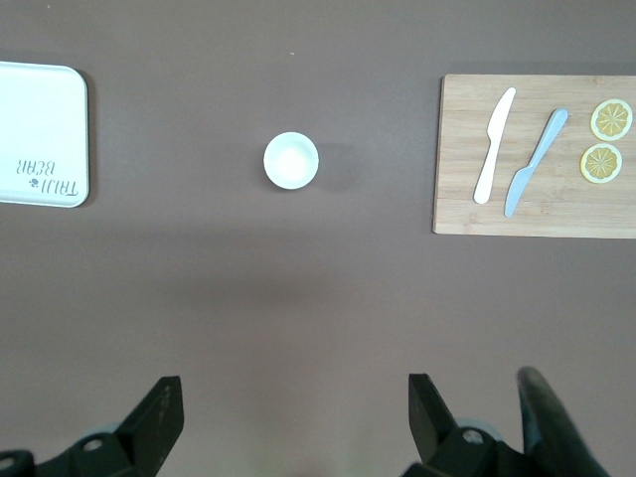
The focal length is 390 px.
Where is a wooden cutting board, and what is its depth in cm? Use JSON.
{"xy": [561, 204], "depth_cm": 58.8}
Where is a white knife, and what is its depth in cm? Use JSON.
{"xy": [500, 114], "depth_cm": 56.8}
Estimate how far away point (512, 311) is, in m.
0.630
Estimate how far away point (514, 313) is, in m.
0.630
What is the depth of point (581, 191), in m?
0.583
